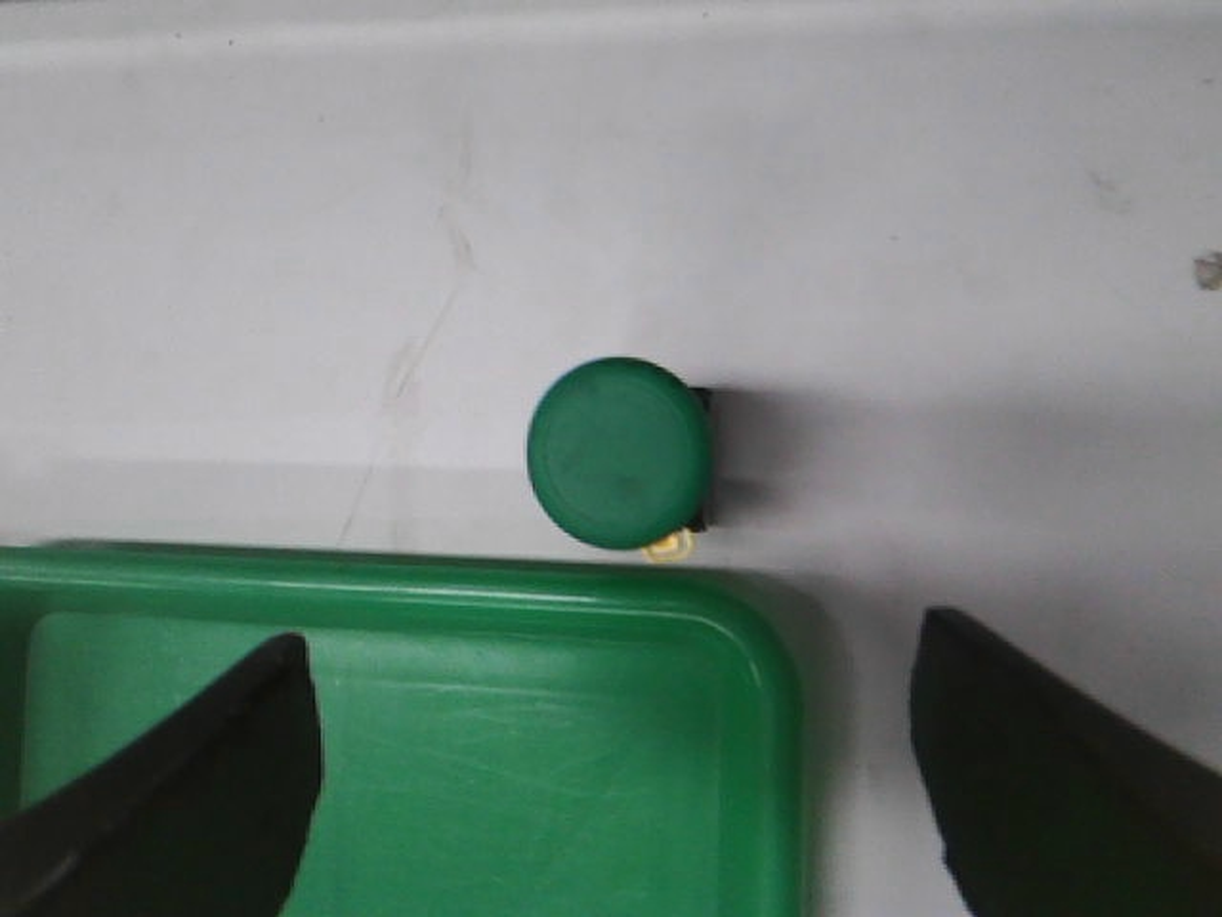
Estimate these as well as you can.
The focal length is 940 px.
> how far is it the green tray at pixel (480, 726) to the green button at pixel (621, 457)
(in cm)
About 11.8 centimeters, straight-line.
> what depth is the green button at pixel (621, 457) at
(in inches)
7.5 inches or so.
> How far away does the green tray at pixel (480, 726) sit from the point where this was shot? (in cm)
Close to 26.9 centimeters.
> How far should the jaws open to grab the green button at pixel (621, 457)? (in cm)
I'd estimate 3.8 centimeters.
